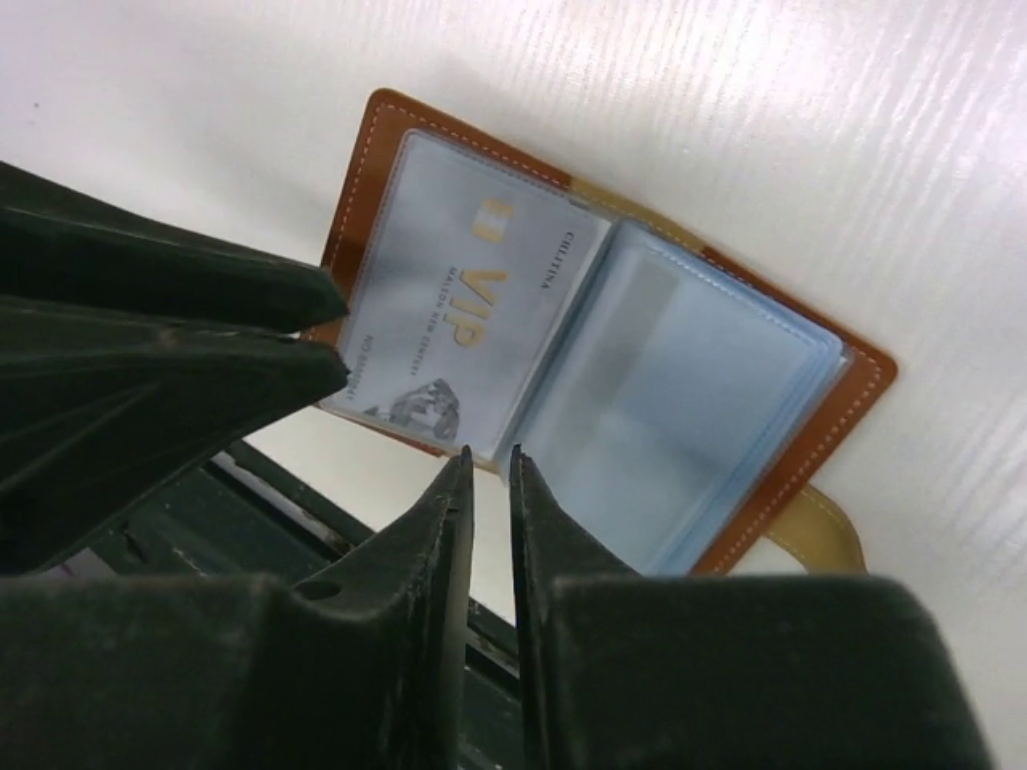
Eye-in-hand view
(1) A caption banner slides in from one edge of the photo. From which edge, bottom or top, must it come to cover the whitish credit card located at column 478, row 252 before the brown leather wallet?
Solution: Bottom
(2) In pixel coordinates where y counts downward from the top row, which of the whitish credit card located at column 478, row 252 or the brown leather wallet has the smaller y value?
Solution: The brown leather wallet
